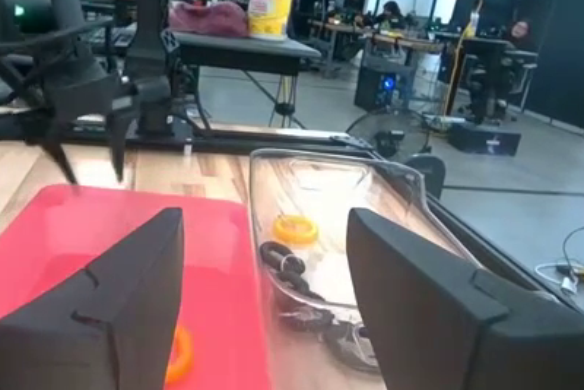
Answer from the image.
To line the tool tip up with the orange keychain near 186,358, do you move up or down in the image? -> Down.
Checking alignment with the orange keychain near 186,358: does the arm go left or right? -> Left.
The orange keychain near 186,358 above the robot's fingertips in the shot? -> No.
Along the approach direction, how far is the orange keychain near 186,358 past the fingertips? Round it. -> 17 centimetres.
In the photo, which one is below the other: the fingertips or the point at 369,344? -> The point at 369,344.
